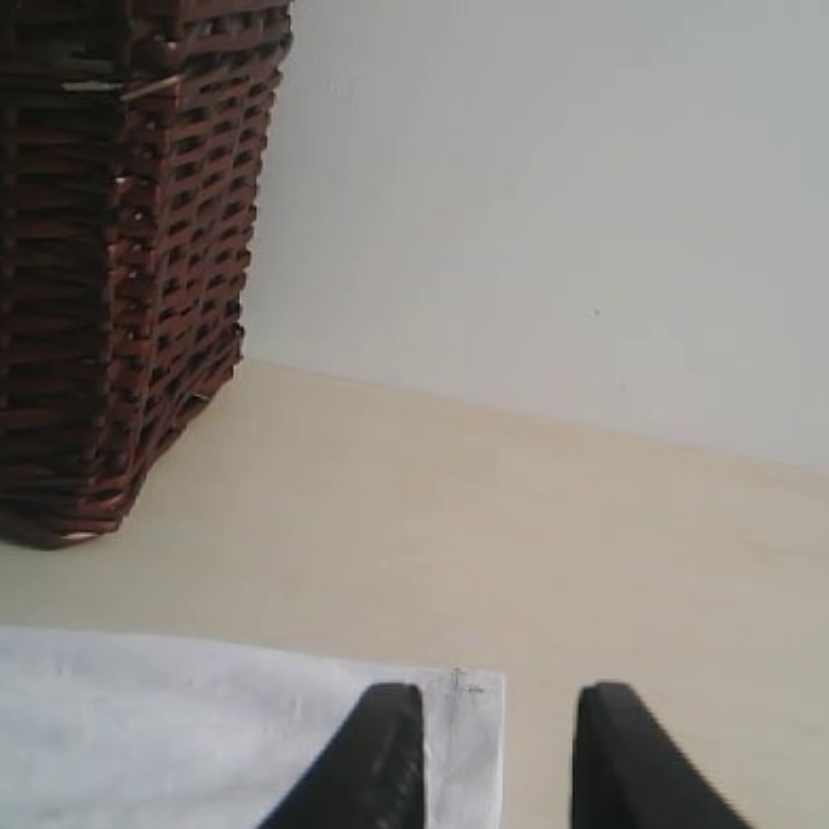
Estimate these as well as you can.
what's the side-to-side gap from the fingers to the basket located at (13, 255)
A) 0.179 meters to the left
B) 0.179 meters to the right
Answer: A)
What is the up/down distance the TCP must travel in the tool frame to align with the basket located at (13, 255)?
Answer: 0.008 meters up
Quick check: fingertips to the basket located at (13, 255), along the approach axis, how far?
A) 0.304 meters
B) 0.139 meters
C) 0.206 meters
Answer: A)
